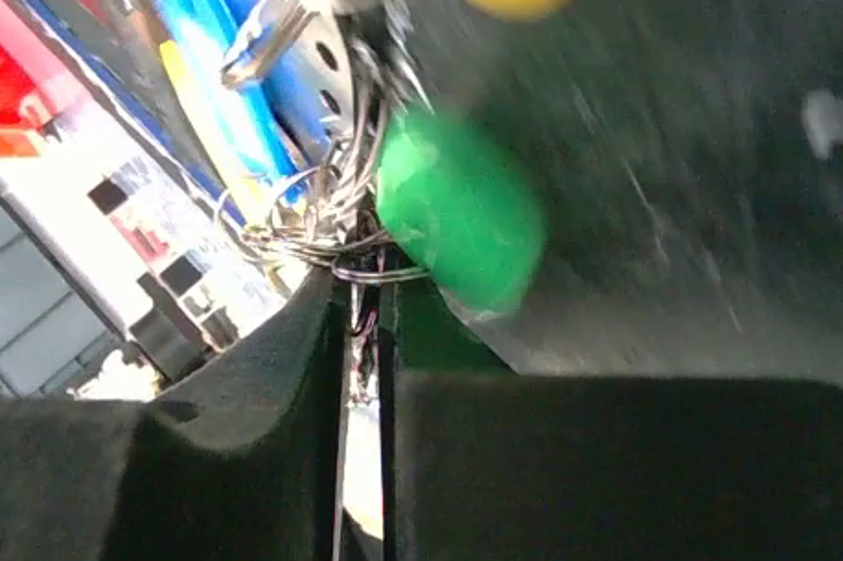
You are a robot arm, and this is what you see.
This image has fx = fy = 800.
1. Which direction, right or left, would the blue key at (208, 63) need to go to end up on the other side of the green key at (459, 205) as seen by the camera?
Right
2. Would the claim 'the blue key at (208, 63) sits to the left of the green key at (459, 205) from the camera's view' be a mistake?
No
